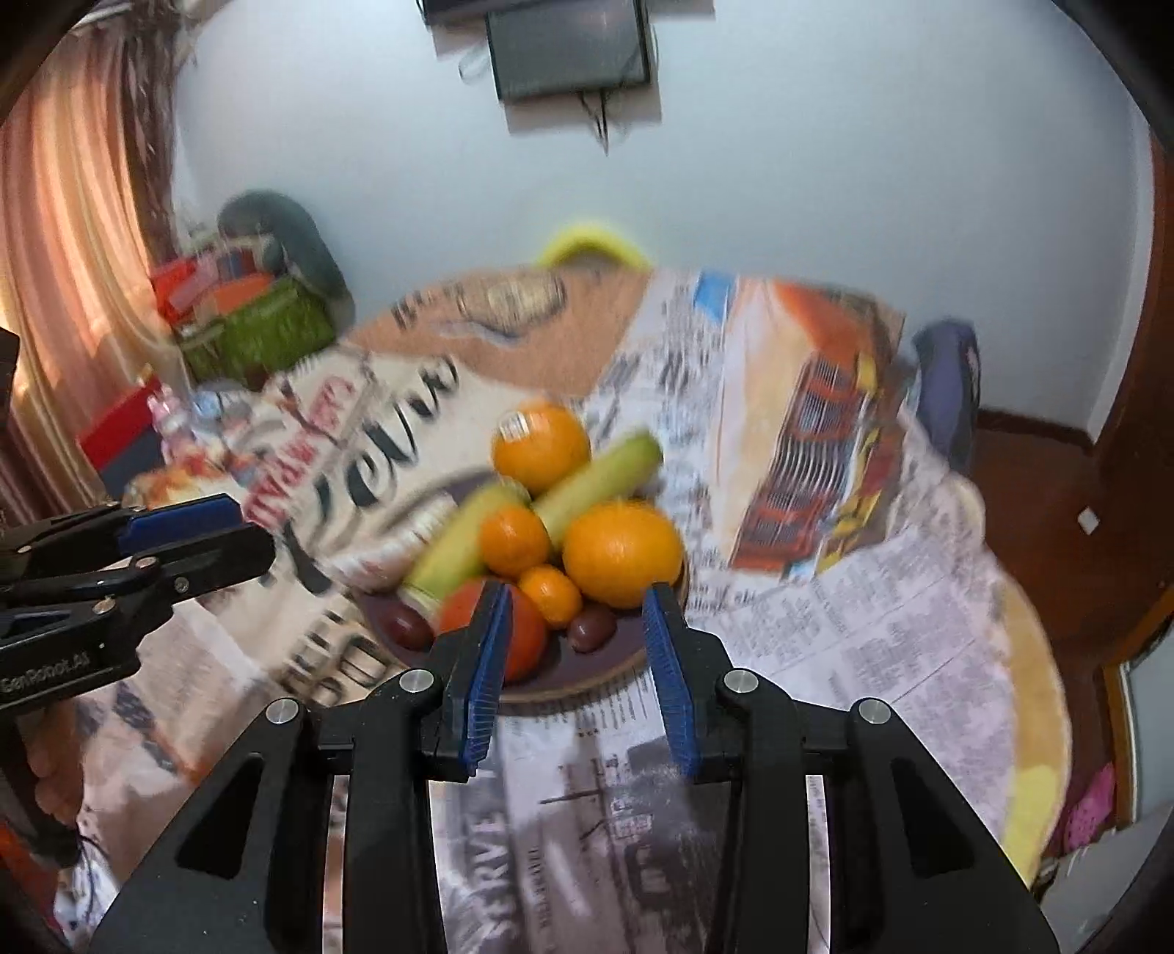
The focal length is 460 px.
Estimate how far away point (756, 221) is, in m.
0.99
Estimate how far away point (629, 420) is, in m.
0.37
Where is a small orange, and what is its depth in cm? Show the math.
Position in the image: (552, 591)
Edge pixels: (532, 568), (573, 619)
Size in the image = √((573 - 532)² + (619 - 568)²) = 65 px
Real size ≈ 3.4 cm
Depth = focal length × real size / size in the image = 460 × 3.4 / 65 = 24.1 cm
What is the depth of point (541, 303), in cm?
51.9
